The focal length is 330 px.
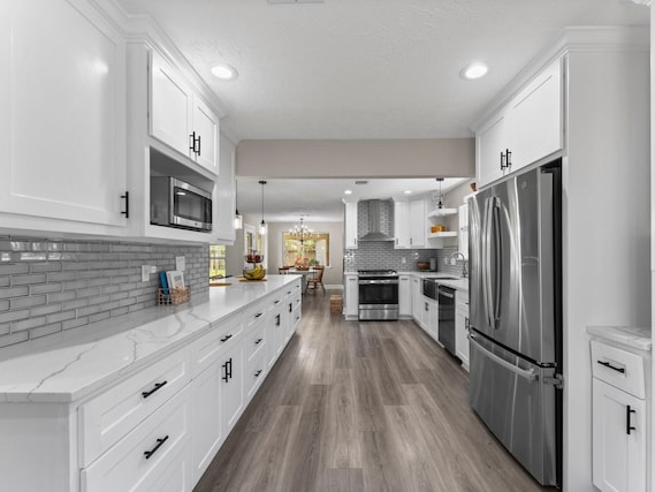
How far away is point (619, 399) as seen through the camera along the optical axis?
1.45 metres

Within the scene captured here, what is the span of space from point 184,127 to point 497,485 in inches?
106

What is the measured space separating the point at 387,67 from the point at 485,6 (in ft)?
1.98

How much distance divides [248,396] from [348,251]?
464 cm

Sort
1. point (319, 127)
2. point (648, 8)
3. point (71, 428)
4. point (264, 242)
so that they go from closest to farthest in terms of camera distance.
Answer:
point (71, 428)
point (648, 8)
point (319, 127)
point (264, 242)

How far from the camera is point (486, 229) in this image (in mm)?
2213

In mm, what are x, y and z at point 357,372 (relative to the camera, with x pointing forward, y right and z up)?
(3440, 316, -1319)

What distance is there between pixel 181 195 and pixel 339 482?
183 centimetres

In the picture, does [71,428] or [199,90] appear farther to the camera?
[199,90]

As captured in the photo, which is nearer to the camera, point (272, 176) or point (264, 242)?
point (272, 176)

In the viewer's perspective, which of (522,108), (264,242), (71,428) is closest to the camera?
(71,428)

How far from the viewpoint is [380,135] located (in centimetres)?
308

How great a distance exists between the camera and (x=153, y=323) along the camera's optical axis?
1.73 meters

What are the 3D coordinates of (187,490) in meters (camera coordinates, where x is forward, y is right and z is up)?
(1.54, -0.64, -1.11)

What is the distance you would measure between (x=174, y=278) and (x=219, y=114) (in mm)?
1289

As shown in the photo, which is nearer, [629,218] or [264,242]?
[629,218]

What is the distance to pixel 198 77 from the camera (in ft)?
7.03

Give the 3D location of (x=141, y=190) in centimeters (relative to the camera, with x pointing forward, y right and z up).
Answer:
(161, -88, 26)

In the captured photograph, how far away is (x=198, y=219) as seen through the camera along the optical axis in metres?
2.21

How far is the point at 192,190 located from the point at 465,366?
3149 millimetres

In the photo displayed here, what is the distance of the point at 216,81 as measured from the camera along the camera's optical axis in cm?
220

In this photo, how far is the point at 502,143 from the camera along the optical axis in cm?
231

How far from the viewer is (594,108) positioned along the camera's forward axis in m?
1.65
